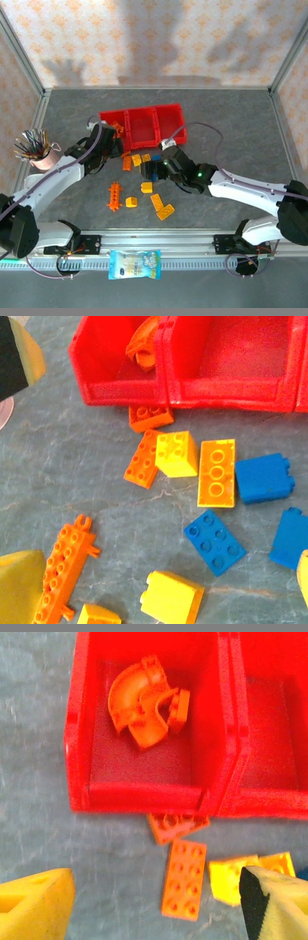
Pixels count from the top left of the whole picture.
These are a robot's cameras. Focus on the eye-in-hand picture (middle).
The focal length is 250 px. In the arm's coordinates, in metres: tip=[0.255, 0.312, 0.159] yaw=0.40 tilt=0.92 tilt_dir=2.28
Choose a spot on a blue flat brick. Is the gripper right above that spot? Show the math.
Blue flat brick: pixel (215, 541)
Where the gripper would land: (230, 568)
Offset right in the picture ≈ -0.011 m
Offset up in the picture ≈ 0.021 m
Picture right, in the arm's axes = (cos(yaw), sin(yaw)) = (cos(0.40), sin(0.40)) = (0.921, 0.389)
Picture up, in the arm's axes = (-sin(yaw), cos(yaw)) = (-0.389, 0.921)
Move = offset right · picture right + offset up · picture up = -0.011 · (0.921, 0.389) + 0.021 · (-0.389, 0.921) = (-0.018, 0.015) m
Target = tip + move = (0.255, 0.312) + (-0.018, 0.015) = (0.237, 0.327) m
Distance to move = √((-0.018)² + 0.015²) = 0.023 m
Lined up (within 0.02 m)? 0.023 ≥ 0.02, so no
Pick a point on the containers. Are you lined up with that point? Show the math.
Containers: pixel (220, 398)
Where the gripper would land: (230, 568)
Offset right in the picture ≈ 0.008 m, ignoring height (the point only appears left of the landing spot because of the viewpoint)
Offset up in the picture ≈ 0.151 m
Picture right, in the arm's axes = (cos(yaw), sin(yaw)) = (cos(0.40), sin(0.40)) = (0.921, 0.389)
Picture up, in the arm's axes = (-sin(yaw), cos(yaw)) = (-0.389, 0.921)
Move = offset right · picture right + offset up · picture up = 0.008 · (0.921, 0.389) + 0.151 · (-0.389, 0.921) = (-0.051, 0.142) m
Target = tip + move = (0.255, 0.312) + (-0.051, 0.142) = (0.204, 0.454) m
Distance to move = √((-0.051)² + 0.142²) = 0.151 m
Lined up (within 0.02 m)? 0.151 ≥ 0.02, so no
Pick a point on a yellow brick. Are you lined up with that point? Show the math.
Yellow brick: pixel (172, 596)
Where the gripper would land: (230, 568)
Offset right in the picture ≈ -0.044 m
Offset up in the picture ≈ -0.020 m
Picture right, in the arm's axes = (cos(yaw), sin(yaw)) = (cos(0.40), sin(0.40)) = (0.921, 0.389)
Picture up, in the arm's axes = (-sin(yaw), cos(yaw)) = (-0.389, 0.921)
Move = offset right · picture right + offset up · picture up = -0.044 · (0.921, 0.389) + (-0.020) · (-0.389, 0.921) = (-0.033, -0.036) m
Target = tip + move = (0.255, 0.312) + (-0.033, -0.036) = (0.222, 0.276) m
Distance to move = √((-0.033)² + (-0.036)²) = 0.049 m
Lined up (within 0.02 m)? 0.049 ≥ 0.02, so no
